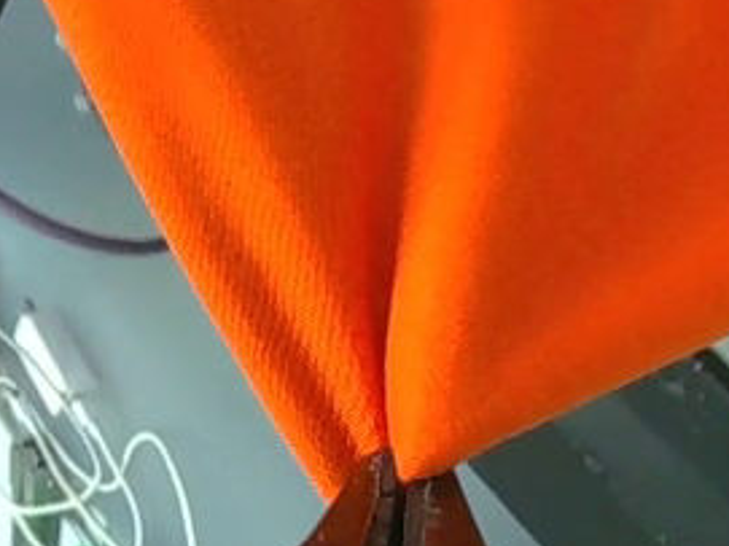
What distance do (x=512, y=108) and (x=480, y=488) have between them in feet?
0.906

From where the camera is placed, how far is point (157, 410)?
651 mm

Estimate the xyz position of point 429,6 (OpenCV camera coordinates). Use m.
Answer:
(0.011, -0.044, 0.179)

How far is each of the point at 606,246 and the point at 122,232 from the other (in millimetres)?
472

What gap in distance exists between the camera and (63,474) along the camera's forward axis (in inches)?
31.79

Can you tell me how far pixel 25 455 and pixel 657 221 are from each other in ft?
2.432

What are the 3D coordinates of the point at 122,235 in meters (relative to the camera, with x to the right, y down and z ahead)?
(-0.133, -0.020, 0.601)

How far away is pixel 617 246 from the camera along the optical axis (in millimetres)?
162

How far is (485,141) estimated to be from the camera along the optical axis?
16.3 cm

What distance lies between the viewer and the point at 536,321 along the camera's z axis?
0.151 meters

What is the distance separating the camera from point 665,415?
328 millimetres

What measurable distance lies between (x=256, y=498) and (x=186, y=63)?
45.0 cm

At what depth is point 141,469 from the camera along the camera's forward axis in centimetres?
70.1

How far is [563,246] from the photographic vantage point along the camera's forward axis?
158mm

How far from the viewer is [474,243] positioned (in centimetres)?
15.4

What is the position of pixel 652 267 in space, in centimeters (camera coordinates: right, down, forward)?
(4.5, -0.1, 16.2)

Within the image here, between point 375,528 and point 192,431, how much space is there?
20.83 inches

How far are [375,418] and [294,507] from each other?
421mm
